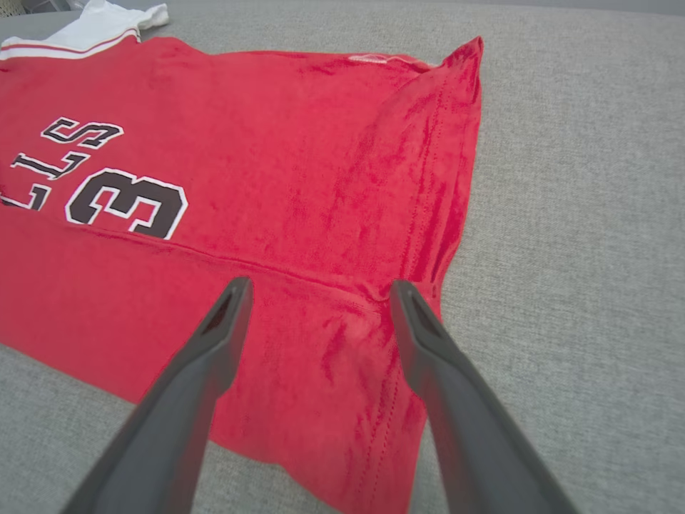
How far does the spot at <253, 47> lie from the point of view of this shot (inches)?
The spot at <253, 47> appears at a camera distance of 10.7 inches.
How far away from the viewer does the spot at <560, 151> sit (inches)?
The distance from the camera to the spot at <560, 151> is 7.9 inches.
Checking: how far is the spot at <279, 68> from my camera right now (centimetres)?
From the viewpoint of this photo, the spot at <279, 68> is 24.6 centimetres away.
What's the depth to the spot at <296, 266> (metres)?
In this image, the depth of the spot at <296, 266> is roughly 0.176 metres.
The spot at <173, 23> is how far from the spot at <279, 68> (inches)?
The estimated distance from the spot at <173, 23> to the spot at <279, 68> is 6.0 inches.
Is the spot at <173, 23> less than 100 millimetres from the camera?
Nope
